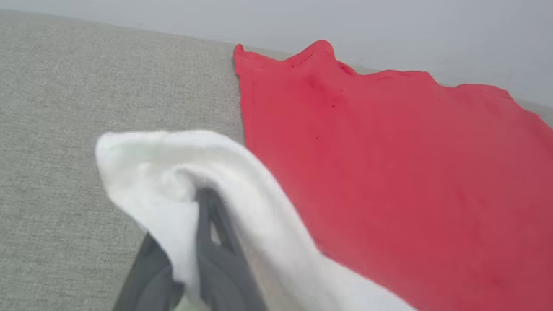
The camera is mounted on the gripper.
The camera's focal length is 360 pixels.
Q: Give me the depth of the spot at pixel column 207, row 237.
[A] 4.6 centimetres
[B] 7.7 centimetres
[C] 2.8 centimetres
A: B
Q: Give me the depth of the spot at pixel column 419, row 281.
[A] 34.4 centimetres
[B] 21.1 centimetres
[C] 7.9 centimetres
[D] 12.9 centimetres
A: B
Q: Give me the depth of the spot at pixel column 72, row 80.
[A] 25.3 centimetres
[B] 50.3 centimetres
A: A
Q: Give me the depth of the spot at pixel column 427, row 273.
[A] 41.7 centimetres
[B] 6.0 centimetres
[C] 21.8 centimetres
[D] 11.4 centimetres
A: C
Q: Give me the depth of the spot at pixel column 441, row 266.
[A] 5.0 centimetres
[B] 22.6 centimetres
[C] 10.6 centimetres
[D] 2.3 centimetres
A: B
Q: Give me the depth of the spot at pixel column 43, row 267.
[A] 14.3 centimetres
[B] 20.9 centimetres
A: A
